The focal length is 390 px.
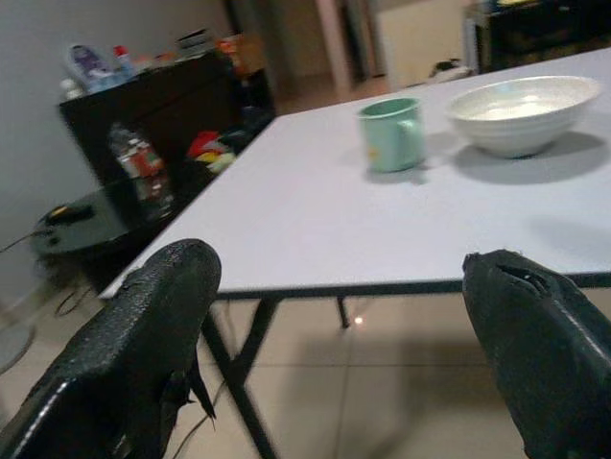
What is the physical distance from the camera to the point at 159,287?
0.240ft

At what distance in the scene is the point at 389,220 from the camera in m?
0.427

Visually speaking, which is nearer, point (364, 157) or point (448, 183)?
point (448, 183)

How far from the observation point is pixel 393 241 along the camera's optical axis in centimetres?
39.0

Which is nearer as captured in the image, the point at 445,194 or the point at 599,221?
the point at 599,221

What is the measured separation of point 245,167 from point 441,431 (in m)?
0.684

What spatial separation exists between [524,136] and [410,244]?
184 mm

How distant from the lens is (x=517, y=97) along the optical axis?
1.702 feet

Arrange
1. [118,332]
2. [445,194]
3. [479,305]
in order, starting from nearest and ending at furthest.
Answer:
[118,332] → [479,305] → [445,194]

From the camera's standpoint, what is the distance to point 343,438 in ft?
2.864

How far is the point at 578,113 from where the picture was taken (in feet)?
1.357

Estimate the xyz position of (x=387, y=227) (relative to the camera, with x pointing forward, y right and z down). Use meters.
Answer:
(0.416, 0.087, -0.002)

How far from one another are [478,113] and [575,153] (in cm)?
13.5

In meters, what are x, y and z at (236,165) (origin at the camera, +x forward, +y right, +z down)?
(0.737, -0.129, -0.119)

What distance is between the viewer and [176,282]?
0.254 ft

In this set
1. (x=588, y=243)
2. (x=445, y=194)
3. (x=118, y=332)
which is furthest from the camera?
(x=445, y=194)

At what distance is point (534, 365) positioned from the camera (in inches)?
2.78

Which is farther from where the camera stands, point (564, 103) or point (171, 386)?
point (564, 103)

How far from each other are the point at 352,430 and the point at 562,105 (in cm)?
76.0

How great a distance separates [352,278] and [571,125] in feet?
0.997

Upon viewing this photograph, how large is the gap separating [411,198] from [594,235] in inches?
7.15

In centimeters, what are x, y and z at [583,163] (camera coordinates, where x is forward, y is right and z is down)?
(42.6, 30.5, -7.2)

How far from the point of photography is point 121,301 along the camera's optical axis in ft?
0.227
